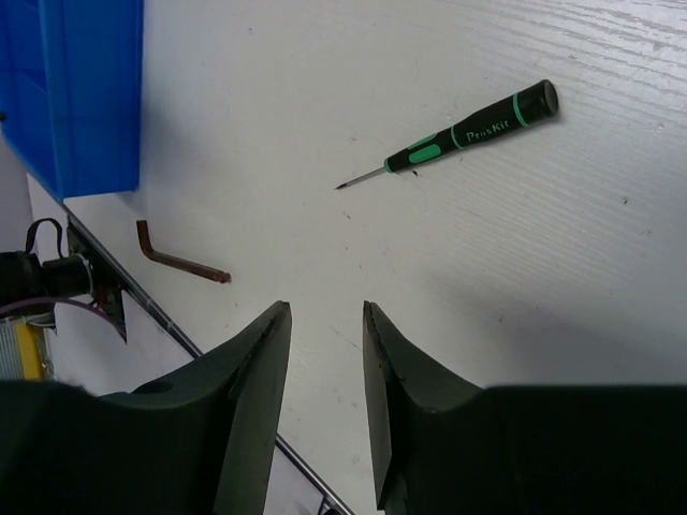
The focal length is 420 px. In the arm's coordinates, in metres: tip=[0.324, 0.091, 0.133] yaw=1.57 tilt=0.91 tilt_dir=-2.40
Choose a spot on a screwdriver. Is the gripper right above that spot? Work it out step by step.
Screwdriver: at (530, 106)
Spot straight below the gripper: (472, 251)
Error right in the picture ≈ 0.029 m
Error up in the picture ≈ 0.075 m
Picture right, in the arm's axes = (cos(yaw), sin(yaw)) = (cos(1.57), sin(1.57)) = (0.001, 1.000)
Picture up, in the arm's axes = (-sin(yaw), cos(yaw)) = (-1.000, 0.001)
Move = error right × picture right + error up × picture up = 0.029 × (0.001, 1.000) + 0.075 × (-1.000, 0.001) = (-0.075, 0.029) m
Goal = tip + move = (0.324, 0.091) + (-0.075, 0.029) = (0.249, 0.120) m
Distance to move = √((-0.075)² + 0.029²) = 0.080 m
Lined up (within 0.02 m)? 0.080 ≥ 0.02, so no
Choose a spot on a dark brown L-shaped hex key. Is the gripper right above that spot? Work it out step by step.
Dark brown L-shaped hex key: at (196, 268)
Spot straight below the gripper: (472, 251)
Error right in the picture ≈ -0.293 m
Error up in the picture ≈ -0.065 m
Picture right, in the arm's axes = (cos(yaw), sin(yaw)) = (cos(1.57), sin(1.57)) = (0.001, 1.000)
Picture up, in the arm's axes = (-sin(yaw), cos(yaw)) = (-1.000, 0.001)
Move = error right × picture right + error up × picture up = -0.293 × (0.001, 1.000) + (-0.065) × (-1.000, 0.001) = (0.065, -0.293) m
Goal = tip + move = (0.324, 0.091) + (0.065, -0.293) = (0.389, -0.202) m
Distance to move = √(0.065² + (-0.293)²) = 0.300 m
Lined up (within 0.02 m)? 0.300 ≥ 0.02, so no
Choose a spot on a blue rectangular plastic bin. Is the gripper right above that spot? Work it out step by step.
Blue rectangular plastic bin: at (70, 53)
Spot straight below the gripper: (472, 251)
Error right in the picture ≈ -0.364 m
Error up in the picture ≈ 0.140 m
Picture right, in the arm's axes = (cos(yaw), sin(yaw)) = (cos(1.57), sin(1.57)) = (0.001, 1.000)
Picture up, in the arm's axes = (-sin(yaw), cos(yaw)) = (-1.000, 0.001)
Move = error right × picture right + error up × picture up = -0.364 × (0.001, 1.000) + 0.140 × (-1.000, 0.001) = (-0.140, -0.364) m
Goal = tip + move = (0.324, 0.091) + (-0.140, -0.364) = (0.184, -0.273) m
Distance to move = √((-0.140)² + (-0.364)²) = 0.390 m
Lined up (within 0.02 m)? 0.390 ≥ 0.02, so no
